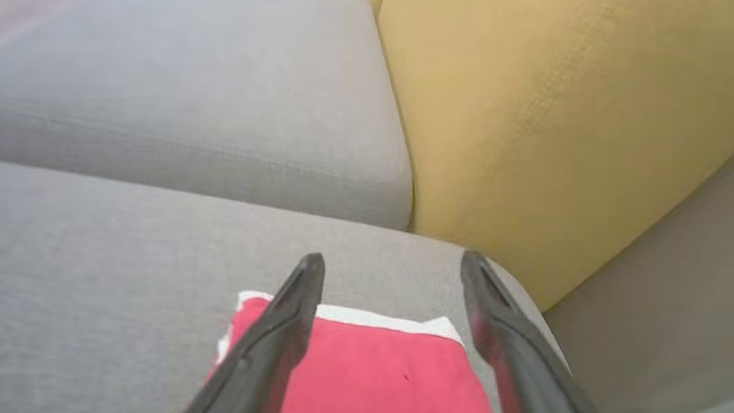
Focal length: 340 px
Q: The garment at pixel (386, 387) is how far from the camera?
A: 6.9 in
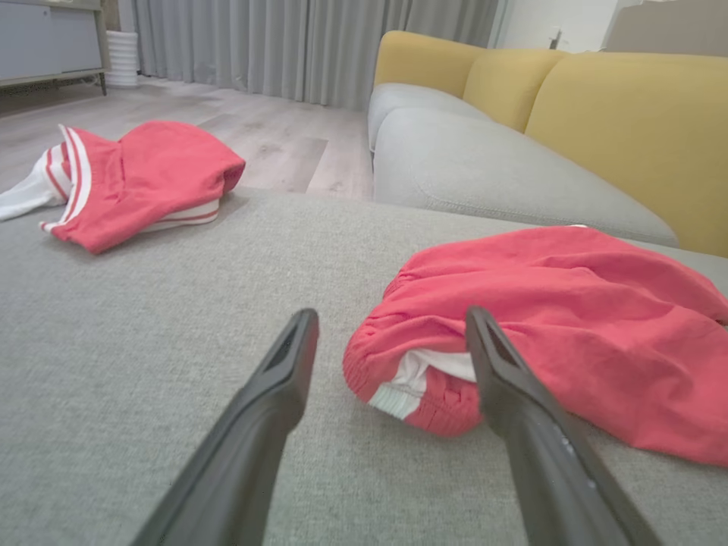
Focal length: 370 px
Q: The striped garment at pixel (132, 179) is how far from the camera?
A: 13.2 in
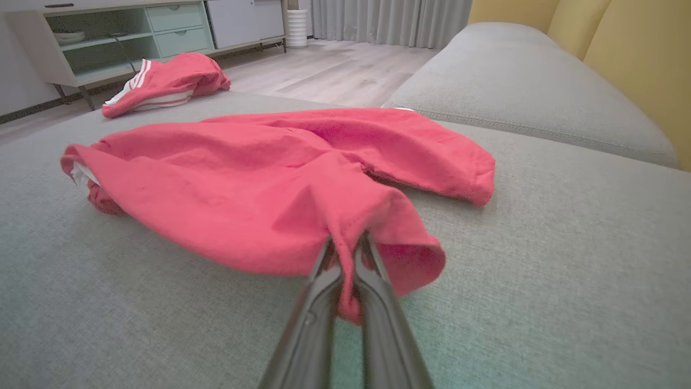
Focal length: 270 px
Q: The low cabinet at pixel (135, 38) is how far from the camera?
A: 62.9 in
